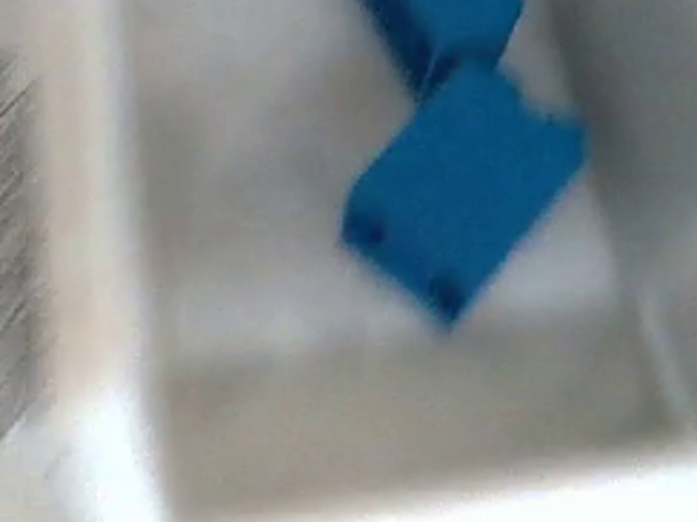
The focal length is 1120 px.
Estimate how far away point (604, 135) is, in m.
0.24
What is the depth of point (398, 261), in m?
0.22
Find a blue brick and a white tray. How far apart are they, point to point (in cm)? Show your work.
Blue brick: at (435, 212), depth ≈ 21.2 cm
White tray: at (321, 480), depth ≈ 22.4 cm
Gap across the image ≈ 5.9 cm
Depth gap = 22.4 - 21.2 = 1.2 cm
Straight-line distance = sqrt(gap across the image^2 + depth gap^2) = sqrt(5.9^2 + 1.2^2) = 6.0 cm
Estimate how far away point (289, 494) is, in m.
0.22
